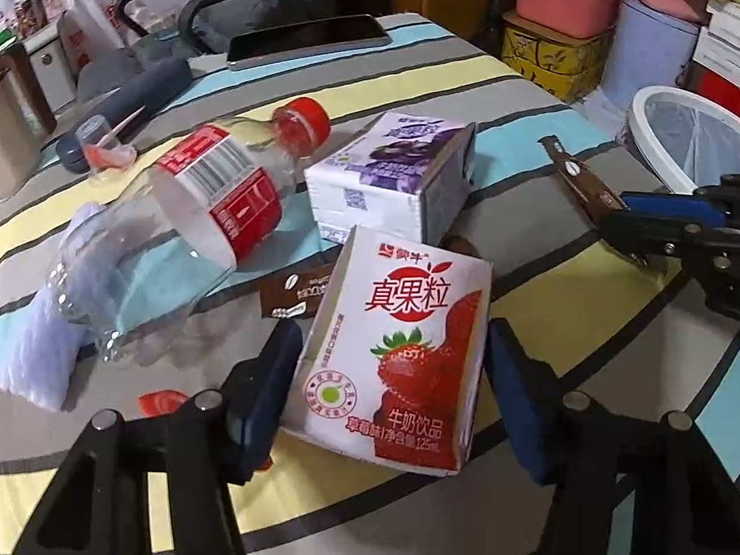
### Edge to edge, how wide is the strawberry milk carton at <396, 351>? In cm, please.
Something like 5.0 cm.

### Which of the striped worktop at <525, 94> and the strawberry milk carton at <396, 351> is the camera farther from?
The striped worktop is the farther one.

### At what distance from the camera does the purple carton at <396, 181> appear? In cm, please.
It's 13.2 cm away.

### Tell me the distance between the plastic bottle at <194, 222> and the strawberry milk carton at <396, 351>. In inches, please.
They're about 3.3 in apart.

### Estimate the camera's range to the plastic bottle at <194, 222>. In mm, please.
It's about 123 mm away.

